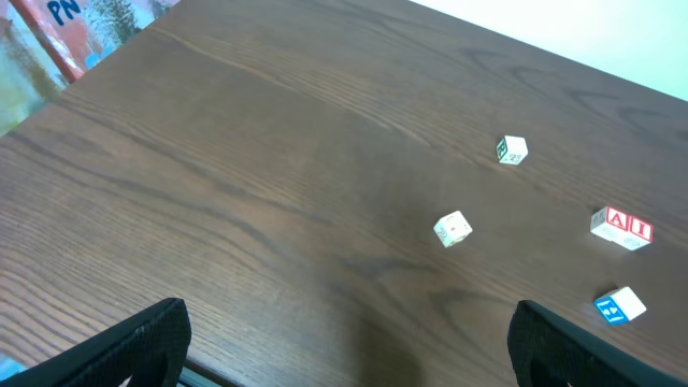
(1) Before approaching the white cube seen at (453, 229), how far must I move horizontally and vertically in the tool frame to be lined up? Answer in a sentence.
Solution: To line the gripper up with the white cube seen at (453, 229) in its own frame, it should move 12.9 centimetres right and 15.4 centimetres down.
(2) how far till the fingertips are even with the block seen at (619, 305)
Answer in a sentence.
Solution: The approach-axis offset between the TCP and the block seen at (619, 305) is 22.8 centimetres.
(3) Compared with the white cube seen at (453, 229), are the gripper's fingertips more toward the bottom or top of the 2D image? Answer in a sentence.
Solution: The gripper's fingertips are nearer the bottom of the 2D image than the white cube seen at (453, 229).
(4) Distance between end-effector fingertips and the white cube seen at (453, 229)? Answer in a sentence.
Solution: The Euclidean distance from the gripper fingertips to the white cube seen at (453, 229) is 35.5 centimetres.
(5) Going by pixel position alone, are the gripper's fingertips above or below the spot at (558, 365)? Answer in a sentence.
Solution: In the picture, the gripper's fingertips are above the spot at (558, 365).
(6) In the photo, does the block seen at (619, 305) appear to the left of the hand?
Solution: no
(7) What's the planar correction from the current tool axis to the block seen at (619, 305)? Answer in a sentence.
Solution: The sideways and vertical offset from the gripper's axis to the block seen at (619, 305) is 31.2 centimetres right and 21.7 centimetres down.
